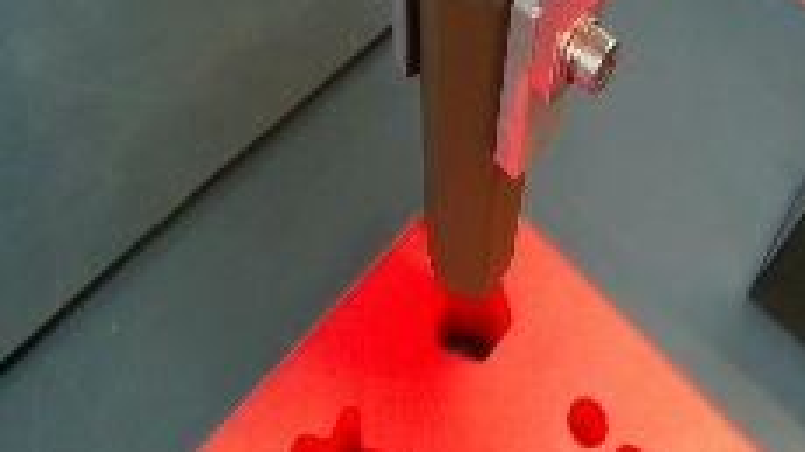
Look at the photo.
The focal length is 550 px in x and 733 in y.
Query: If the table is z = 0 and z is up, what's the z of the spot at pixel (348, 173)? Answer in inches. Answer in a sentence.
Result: Its height is 0.0 inches.
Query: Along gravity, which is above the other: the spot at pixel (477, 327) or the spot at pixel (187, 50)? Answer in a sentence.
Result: It's the spot at pixel (187, 50).
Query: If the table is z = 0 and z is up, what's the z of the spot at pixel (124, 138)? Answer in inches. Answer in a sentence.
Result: Its height is 1.4 inches.
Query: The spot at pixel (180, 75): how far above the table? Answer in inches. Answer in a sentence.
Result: It's 1.6 inches up.
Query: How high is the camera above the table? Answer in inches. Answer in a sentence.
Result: The camera is at 10.0 inches.
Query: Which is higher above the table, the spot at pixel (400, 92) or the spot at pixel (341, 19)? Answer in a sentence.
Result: The spot at pixel (341, 19) is higher.
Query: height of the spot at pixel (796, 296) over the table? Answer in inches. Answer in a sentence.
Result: Its height is 0.8 inches.
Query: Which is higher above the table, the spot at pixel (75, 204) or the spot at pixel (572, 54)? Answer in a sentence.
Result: The spot at pixel (572, 54) is higher.
